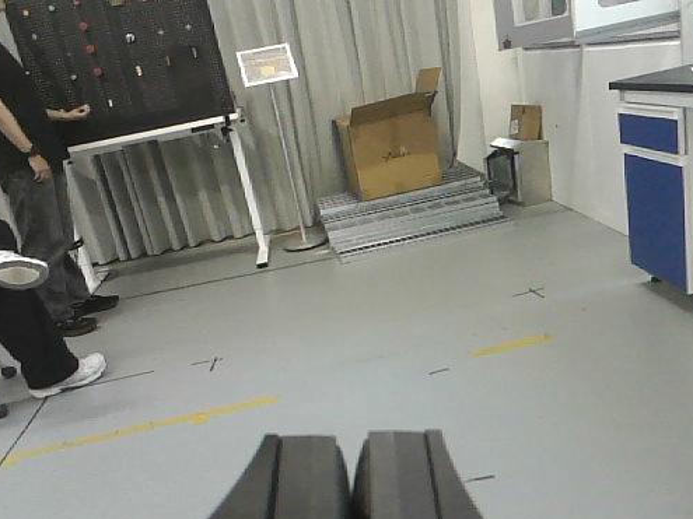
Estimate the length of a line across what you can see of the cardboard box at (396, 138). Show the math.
Actual size ≈ 52.2 cm
Endpoints: (388, 100), (408, 190)
Size in pixels = √((408 − 388)² + (190 − 100)²) = 92 px
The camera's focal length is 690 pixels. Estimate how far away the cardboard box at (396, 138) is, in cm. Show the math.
Distance from the camera = focal length × actual size / size in pixels = 690 × 52.2 / 92 = 391.5 cm
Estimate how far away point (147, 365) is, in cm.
273.8
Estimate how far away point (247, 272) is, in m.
3.78
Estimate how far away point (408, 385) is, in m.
2.19
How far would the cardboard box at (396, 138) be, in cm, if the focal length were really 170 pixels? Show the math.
Distance from the camera = focal length × actual size / size in pixels = 170 × 52.2 / 92 = 96.5 cm
